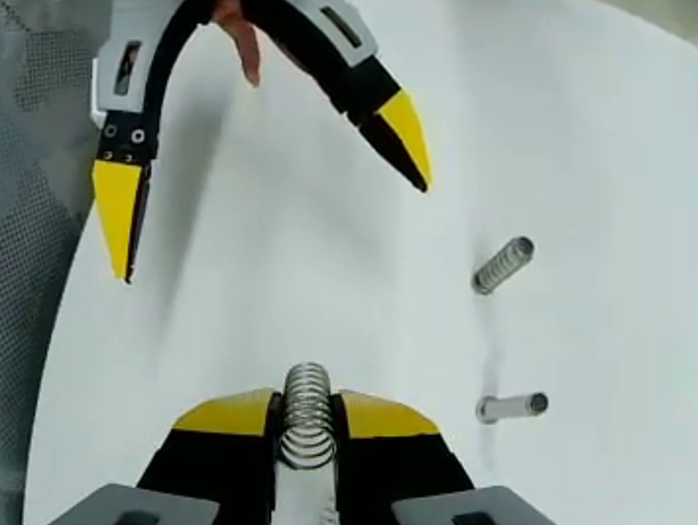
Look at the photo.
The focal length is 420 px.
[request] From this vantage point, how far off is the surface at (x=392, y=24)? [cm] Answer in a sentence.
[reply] The depth of the surface at (x=392, y=24) is 34.7 cm.
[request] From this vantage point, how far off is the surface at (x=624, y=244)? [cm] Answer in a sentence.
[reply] The depth of the surface at (x=624, y=244) is 28.3 cm.
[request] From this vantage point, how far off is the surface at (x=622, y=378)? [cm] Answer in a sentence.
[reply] The depth of the surface at (x=622, y=378) is 24.3 cm.
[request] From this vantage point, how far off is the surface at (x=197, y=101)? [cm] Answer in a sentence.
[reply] The depth of the surface at (x=197, y=101) is 28.9 cm.
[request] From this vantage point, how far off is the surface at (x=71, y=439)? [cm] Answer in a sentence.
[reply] The depth of the surface at (x=71, y=439) is 19.1 cm.
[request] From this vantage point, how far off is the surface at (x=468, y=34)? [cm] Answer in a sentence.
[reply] The depth of the surface at (x=468, y=34) is 35.6 cm.
